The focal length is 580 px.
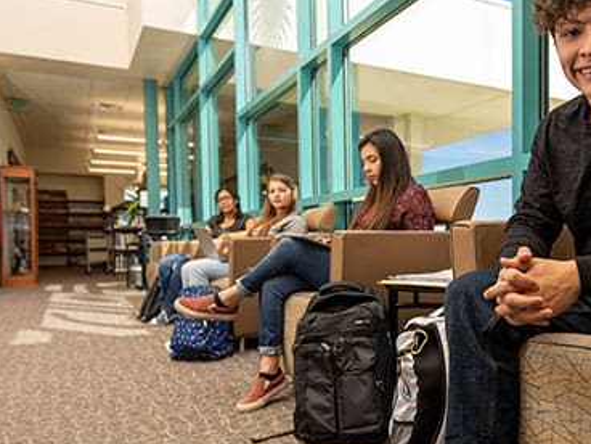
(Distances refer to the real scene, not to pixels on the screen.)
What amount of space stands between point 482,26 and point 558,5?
1762 millimetres

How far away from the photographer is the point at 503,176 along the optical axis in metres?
2.50

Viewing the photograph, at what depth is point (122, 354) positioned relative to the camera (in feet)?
12.1

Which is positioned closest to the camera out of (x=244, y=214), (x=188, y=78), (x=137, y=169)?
(x=244, y=214)

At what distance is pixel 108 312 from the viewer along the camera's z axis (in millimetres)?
6047

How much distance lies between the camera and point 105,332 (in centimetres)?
473

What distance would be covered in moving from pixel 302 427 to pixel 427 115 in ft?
6.89

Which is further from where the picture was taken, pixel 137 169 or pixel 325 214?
pixel 137 169

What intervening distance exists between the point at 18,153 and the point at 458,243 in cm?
1322

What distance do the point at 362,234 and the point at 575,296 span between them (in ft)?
4.20

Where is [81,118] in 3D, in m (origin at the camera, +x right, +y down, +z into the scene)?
(-4.08, -2.01, 13.30)

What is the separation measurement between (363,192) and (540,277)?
2821 millimetres

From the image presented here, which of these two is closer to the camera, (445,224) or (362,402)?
(362,402)

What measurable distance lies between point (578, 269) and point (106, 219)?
18.5 meters

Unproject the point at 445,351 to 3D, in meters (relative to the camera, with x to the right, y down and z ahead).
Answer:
(0.37, 0.32, 1.35)

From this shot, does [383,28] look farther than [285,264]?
Yes

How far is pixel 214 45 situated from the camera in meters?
7.80

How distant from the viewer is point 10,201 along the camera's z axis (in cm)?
1026

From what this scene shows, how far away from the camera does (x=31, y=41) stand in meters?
9.01

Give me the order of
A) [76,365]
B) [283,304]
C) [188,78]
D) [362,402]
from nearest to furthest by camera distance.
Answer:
[362,402]
[283,304]
[76,365]
[188,78]

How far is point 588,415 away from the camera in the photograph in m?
0.95

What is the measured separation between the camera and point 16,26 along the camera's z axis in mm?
8972

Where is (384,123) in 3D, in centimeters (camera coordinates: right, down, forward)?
(63, -64, 386)
